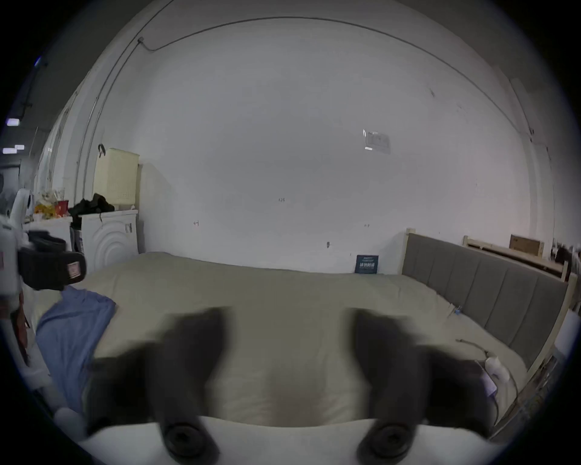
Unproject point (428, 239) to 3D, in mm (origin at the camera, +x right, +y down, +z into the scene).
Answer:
(835, 38, 830)

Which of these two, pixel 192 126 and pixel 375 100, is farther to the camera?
pixel 192 126

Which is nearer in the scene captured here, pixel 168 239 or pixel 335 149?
pixel 335 149

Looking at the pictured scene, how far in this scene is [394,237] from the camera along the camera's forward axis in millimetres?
1130

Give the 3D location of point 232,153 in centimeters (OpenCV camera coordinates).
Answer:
(-41.4, -56.6, 110.6)

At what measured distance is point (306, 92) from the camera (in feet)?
3.334

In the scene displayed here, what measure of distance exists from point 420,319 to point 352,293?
362 mm

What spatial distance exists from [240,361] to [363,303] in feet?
1.868

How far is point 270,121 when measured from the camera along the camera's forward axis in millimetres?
1065

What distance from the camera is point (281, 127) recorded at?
1068 mm

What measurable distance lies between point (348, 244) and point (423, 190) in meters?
0.773

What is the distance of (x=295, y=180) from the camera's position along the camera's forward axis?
3.658 feet

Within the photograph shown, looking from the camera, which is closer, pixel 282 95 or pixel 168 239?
pixel 282 95

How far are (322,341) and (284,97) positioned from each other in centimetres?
147.0

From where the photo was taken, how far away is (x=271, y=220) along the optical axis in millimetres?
1155

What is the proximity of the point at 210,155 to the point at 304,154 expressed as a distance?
2.278 ft

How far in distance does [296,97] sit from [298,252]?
1.154 meters

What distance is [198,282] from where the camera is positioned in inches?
31.04

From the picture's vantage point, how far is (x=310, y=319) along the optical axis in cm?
58.4

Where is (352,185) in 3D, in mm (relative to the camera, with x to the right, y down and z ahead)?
(425, -326, 1102)

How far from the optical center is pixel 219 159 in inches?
43.84
